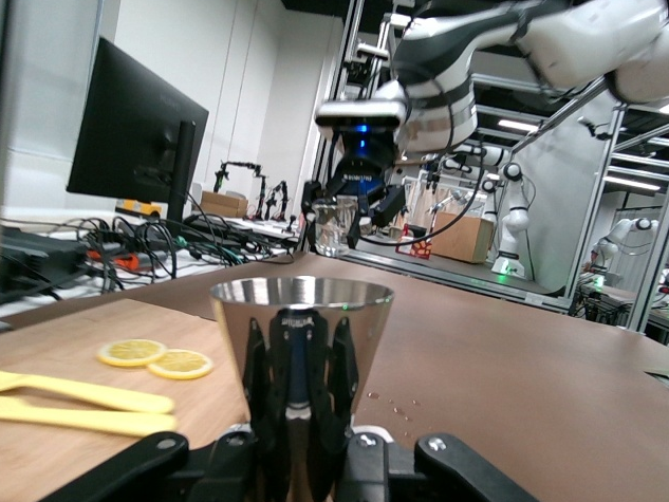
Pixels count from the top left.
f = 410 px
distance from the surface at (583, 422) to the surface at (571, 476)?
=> Somewhere around 16.2 cm.
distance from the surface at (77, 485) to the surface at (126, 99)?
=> Somewhere around 97.9 cm.
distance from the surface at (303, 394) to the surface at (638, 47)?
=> Somewhere around 61.2 cm.
